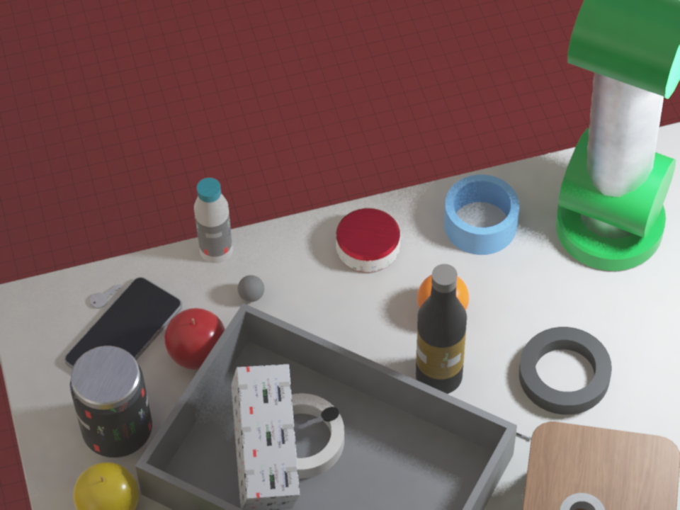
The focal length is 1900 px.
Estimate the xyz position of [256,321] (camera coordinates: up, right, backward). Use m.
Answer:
(-0.083, -0.106, -2.394)

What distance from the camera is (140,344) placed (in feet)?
8.005

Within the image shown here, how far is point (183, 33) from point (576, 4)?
0.787 m

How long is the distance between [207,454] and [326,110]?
141.7 centimetres

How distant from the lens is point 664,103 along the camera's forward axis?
3.660m

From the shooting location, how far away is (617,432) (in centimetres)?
226.6

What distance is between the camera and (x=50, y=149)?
142.55 inches

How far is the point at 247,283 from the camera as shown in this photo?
96.78 inches

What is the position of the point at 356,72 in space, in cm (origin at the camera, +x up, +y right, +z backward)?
(35.6, 3.3, -371.5)

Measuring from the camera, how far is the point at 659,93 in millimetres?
2138

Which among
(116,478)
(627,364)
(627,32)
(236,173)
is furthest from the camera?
(236,173)

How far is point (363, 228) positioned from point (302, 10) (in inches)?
54.46

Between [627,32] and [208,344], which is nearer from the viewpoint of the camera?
[627,32]

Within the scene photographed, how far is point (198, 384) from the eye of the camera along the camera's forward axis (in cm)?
233.3

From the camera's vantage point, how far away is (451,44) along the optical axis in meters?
3.751

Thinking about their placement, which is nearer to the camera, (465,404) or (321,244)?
(465,404)

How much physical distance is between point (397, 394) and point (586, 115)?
1.419m
